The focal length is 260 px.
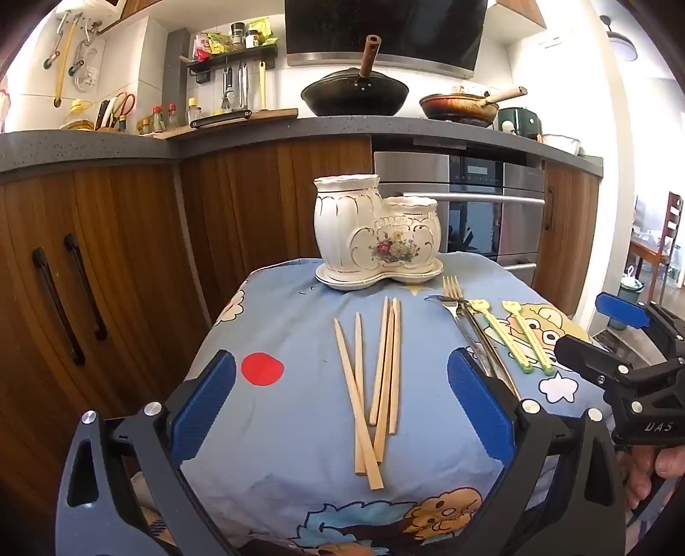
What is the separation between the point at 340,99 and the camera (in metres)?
0.643

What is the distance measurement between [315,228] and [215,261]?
0.393 meters

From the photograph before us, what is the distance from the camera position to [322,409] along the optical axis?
176 millimetres

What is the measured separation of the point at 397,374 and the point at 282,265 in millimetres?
291

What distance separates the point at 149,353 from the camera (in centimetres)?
37.3

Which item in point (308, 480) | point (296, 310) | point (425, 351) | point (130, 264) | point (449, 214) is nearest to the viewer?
point (308, 480)

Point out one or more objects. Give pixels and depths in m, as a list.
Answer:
- blue cartoon-print cloth (299, 448): 0.144 m
- flower motif (396, 250): 0.333 m

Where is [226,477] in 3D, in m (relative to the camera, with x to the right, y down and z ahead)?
(-0.070, 0.123, 0.119)

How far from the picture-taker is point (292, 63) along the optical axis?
0.834 metres

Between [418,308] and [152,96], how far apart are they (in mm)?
1230

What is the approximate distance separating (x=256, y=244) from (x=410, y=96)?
1.007m

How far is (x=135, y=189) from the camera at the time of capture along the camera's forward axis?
1.157 feet

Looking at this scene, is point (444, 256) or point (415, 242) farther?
point (444, 256)

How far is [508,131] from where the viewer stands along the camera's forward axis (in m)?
0.890

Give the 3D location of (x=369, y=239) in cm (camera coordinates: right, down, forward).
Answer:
(3.6, -5.0, 31.5)

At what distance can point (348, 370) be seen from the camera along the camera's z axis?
20.8cm

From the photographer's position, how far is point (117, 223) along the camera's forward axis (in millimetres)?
308

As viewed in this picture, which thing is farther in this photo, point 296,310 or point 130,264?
point 130,264
